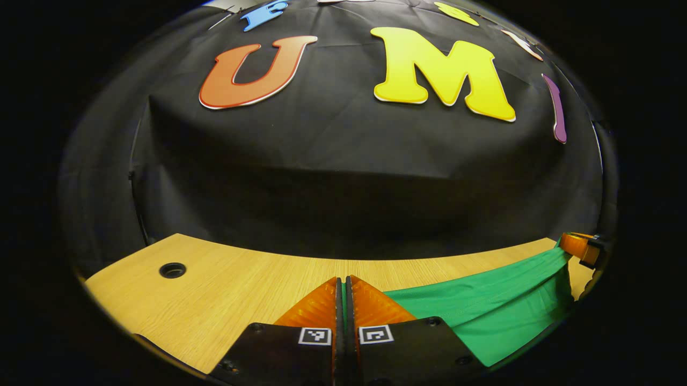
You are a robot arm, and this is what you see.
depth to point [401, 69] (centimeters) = 23.2
